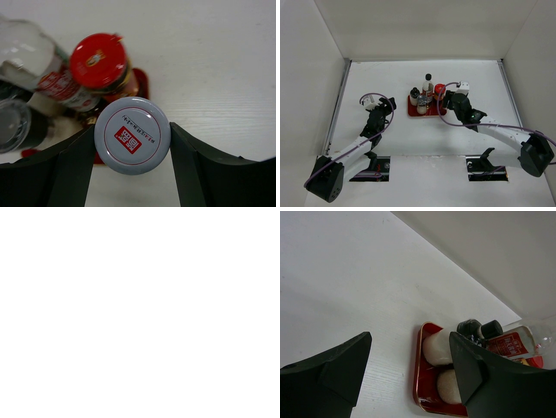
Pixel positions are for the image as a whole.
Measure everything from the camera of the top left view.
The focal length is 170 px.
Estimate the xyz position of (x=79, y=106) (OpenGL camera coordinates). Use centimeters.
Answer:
(-9.1, -0.3, -26.0)

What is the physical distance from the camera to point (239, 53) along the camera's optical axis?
0.981ft

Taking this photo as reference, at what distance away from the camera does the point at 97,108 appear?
0.972 ft

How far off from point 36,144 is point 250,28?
395mm

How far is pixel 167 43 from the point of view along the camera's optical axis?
330mm

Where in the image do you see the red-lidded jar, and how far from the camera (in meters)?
(97, 60), 0.184 meters

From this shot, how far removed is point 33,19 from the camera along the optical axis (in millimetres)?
417

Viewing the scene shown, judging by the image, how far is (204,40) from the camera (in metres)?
0.32

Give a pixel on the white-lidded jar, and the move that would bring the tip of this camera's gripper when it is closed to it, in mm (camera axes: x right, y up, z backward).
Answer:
(132, 135), offset (0, -2, 27)

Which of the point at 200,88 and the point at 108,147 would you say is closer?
the point at 108,147

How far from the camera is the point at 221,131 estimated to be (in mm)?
270

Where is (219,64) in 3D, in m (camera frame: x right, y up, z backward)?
(0.144, 0.071, -0.300)

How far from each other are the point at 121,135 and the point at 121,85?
9.6 centimetres

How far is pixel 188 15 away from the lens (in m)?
0.34

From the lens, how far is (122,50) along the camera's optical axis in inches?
7.35

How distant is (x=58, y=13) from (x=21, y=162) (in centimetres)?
44.4

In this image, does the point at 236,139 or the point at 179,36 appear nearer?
the point at 236,139

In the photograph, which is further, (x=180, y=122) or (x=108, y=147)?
(x=180, y=122)

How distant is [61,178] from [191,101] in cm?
25.2
